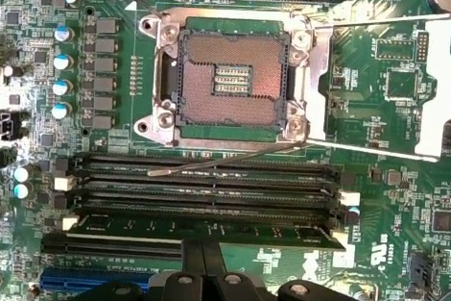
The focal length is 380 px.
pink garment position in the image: Not found
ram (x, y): (268, 233)
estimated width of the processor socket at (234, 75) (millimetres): 57
